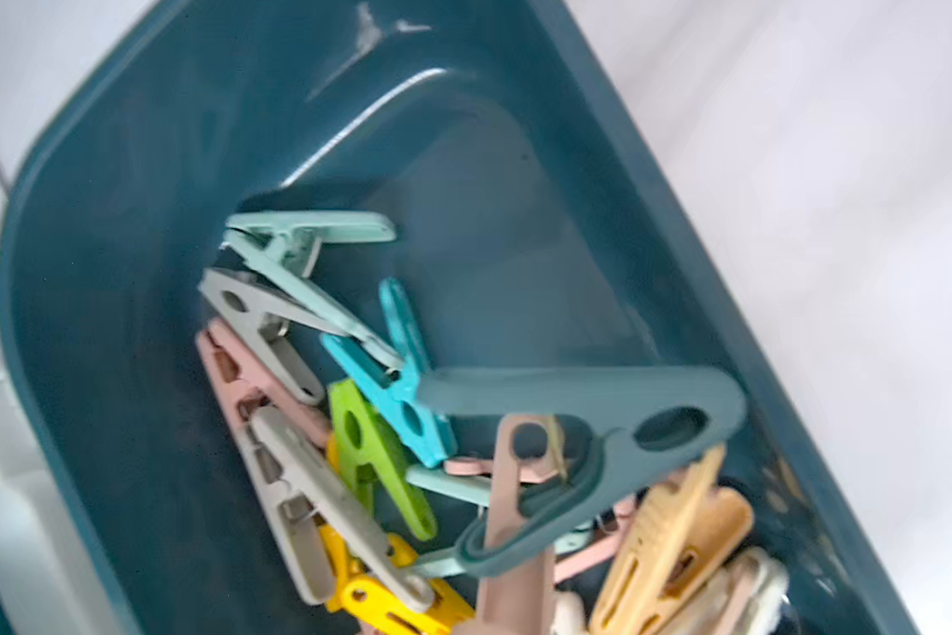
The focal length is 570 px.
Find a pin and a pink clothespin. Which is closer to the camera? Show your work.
Pin: at (689, 524), depth ≈ 14.2 cm
Pink clothespin: at (243, 382), depth ≈ 19.0 cm
Depths: 14.2 < 19.0
Closer: pin
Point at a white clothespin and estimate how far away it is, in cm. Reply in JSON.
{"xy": [301, 489], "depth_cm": 17.7}
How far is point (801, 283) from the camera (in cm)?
15.5
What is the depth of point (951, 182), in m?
0.14
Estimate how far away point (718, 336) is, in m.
0.10
